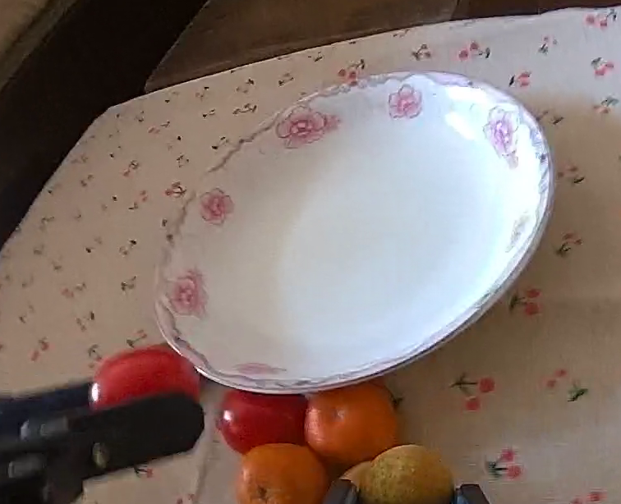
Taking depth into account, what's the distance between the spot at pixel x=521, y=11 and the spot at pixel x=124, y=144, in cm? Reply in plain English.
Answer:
Between the spot at pixel x=521, y=11 and the spot at pixel x=124, y=144, the distance is 59.7 cm.
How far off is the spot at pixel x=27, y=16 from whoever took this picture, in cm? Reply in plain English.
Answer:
The range from the camera to the spot at pixel x=27, y=16 is 51.3 cm.
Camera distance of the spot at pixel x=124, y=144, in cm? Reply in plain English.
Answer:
The camera sees the spot at pixel x=124, y=144 at a depth of 46.3 cm.
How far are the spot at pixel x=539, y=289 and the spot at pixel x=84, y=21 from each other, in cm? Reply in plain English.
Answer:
In the real scene, the spot at pixel x=539, y=289 and the spot at pixel x=84, y=21 are separated by 54.3 cm, point to point.
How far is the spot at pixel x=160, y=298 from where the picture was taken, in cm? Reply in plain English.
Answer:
The range from the camera to the spot at pixel x=160, y=298 is 26.9 cm.
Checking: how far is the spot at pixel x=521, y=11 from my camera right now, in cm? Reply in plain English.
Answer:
The spot at pixel x=521, y=11 appears at a camera distance of 78.6 cm.
